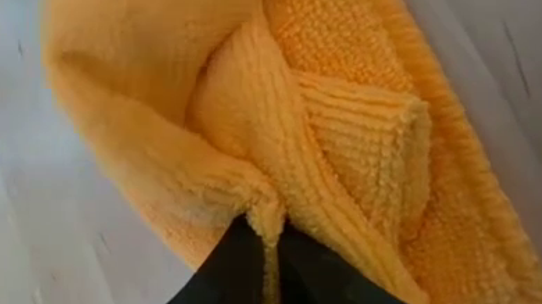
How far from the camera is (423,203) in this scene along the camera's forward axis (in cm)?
9.2

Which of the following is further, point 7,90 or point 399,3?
point 7,90

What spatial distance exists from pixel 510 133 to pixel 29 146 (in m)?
0.168

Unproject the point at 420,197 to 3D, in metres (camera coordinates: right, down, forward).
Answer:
(0.029, 0.009, 0.091)

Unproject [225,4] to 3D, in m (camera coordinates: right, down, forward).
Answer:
(-0.010, -0.032, 0.100)

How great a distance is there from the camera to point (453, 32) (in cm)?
9.2

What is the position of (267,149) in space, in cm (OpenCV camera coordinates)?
(-0.1, -0.1, 9.5)

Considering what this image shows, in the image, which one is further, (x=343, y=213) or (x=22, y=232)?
(x=22, y=232)

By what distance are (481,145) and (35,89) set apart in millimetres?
155

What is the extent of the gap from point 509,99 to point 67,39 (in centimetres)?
9.5

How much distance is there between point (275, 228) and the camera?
9.1cm

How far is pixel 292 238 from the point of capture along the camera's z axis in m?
0.088

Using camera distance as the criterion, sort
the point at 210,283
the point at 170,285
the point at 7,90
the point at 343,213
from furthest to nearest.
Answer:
1. the point at 7,90
2. the point at 170,285
3. the point at 343,213
4. the point at 210,283

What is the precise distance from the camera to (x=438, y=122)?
0.299 ft

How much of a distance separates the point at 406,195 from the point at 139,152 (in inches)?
2.27

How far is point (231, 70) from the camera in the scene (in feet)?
0.337

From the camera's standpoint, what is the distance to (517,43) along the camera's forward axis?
8.7cm

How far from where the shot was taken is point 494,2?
0.088 m

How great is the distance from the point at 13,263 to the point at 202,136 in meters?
0.148

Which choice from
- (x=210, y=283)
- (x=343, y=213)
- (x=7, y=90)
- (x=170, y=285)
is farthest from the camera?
(x=7, y=90)

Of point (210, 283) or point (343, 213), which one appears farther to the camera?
point (343, 213)

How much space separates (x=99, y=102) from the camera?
10.4 centimetres
